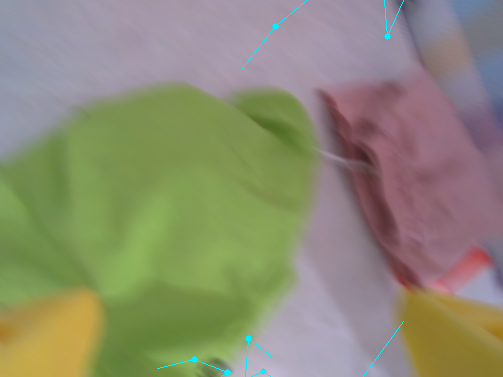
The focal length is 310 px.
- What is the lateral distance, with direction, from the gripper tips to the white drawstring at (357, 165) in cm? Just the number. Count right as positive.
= 16.3
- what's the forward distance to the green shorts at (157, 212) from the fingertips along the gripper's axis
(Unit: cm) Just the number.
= 17.6
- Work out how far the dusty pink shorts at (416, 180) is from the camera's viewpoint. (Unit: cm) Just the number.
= 44.6
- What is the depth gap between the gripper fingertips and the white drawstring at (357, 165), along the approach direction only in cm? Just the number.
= 35.3
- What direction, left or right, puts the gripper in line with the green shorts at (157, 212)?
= left
